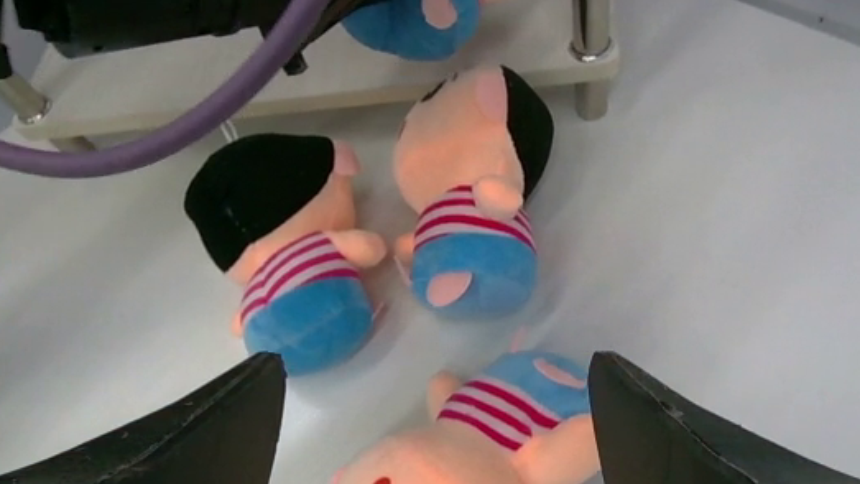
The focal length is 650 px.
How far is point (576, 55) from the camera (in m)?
0.453
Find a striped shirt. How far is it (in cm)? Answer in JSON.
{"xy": [308, 260], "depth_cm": 40.2}
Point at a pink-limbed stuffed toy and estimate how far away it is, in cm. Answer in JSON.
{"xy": [472, 150], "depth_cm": 39.4}
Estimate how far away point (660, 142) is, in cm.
48.6
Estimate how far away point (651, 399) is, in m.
0.112
